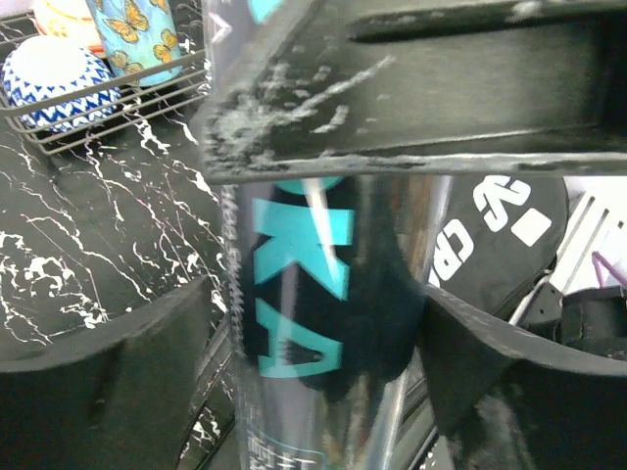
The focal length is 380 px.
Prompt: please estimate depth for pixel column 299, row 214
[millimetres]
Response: About 89mm.

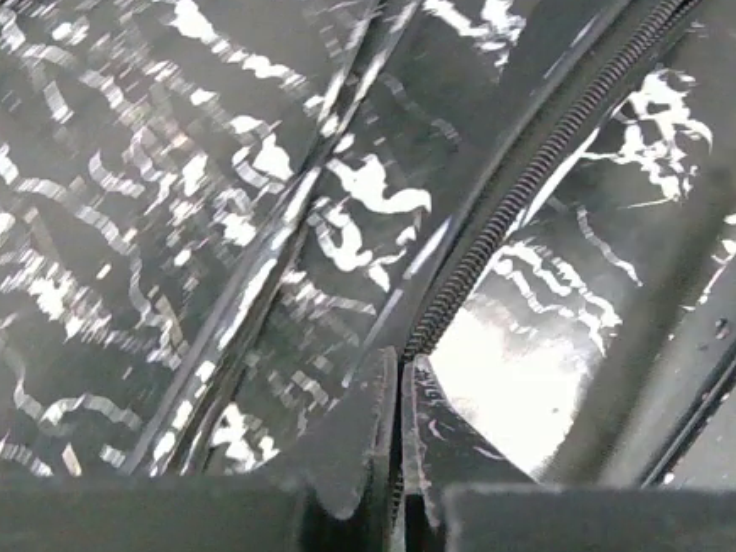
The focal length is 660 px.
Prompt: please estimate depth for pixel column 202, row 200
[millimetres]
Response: About 410mm.

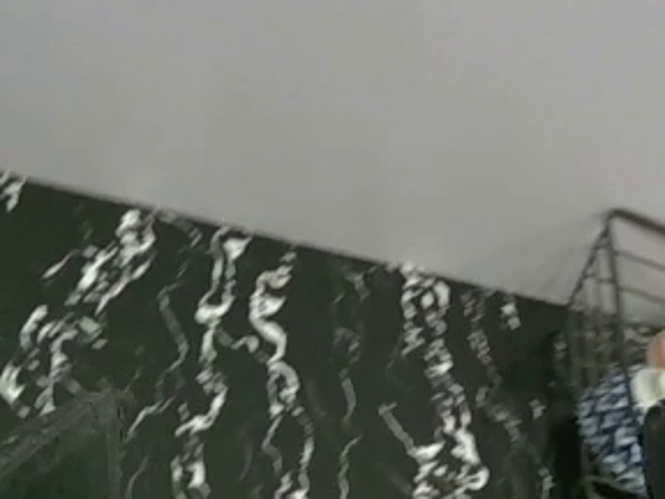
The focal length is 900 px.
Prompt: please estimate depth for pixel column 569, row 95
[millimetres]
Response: About 655mm.

